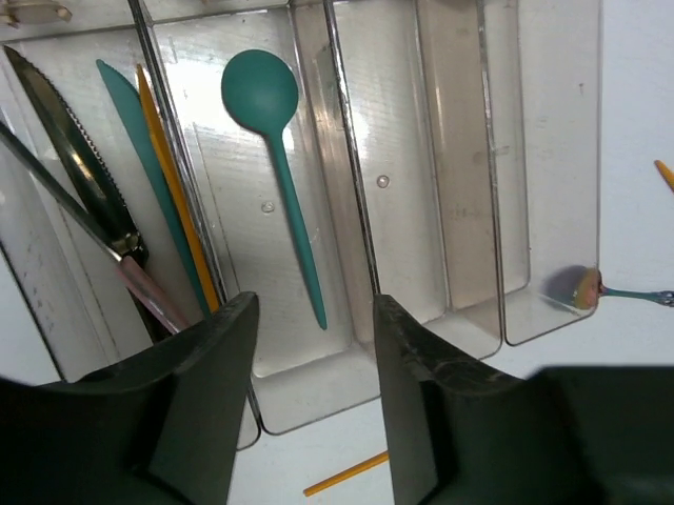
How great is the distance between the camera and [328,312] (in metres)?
0.286

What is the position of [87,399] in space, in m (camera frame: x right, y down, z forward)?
(-0.028, 0.017, 0.048)

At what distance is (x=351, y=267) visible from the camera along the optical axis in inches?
11.11

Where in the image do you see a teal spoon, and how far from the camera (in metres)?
(279, 158), 0.245 metres

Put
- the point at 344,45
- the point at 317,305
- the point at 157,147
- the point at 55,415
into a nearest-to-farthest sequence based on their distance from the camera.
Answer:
the point at 55,415 → the point at 157,147 → the point at 344,45 → the point at 317,305

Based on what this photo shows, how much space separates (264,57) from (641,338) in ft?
1.402

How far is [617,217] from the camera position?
1.150ft

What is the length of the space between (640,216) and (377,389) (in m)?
0.293

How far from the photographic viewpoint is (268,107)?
231 millimetres

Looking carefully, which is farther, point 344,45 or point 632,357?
point 632,357

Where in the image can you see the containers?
[353,189]

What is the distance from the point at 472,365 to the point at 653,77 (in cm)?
37.1

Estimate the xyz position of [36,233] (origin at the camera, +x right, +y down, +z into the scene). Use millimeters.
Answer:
(-151, -12, 211)

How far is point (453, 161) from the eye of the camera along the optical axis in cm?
27.1

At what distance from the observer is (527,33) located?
0.916 ft

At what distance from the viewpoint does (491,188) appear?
23.0 cm

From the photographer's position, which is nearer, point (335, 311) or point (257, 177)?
point (257, 177)

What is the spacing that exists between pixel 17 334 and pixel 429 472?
0.250m

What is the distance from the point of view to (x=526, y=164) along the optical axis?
1.005ft
